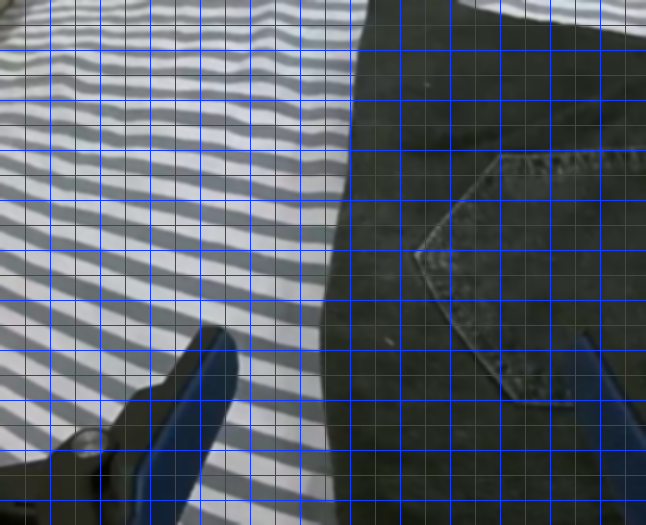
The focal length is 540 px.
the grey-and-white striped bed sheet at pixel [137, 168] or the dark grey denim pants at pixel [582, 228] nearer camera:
The dark grey denim pants
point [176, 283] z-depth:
20.8 cm
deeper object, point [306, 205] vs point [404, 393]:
Point [306, 205]
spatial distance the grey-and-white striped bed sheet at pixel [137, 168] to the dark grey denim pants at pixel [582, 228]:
19.7 cm
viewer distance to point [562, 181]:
19.1 cm
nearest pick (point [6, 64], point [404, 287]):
Point [404, 287]
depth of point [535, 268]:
17.5 cm
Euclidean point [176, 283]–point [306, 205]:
6.1 cm
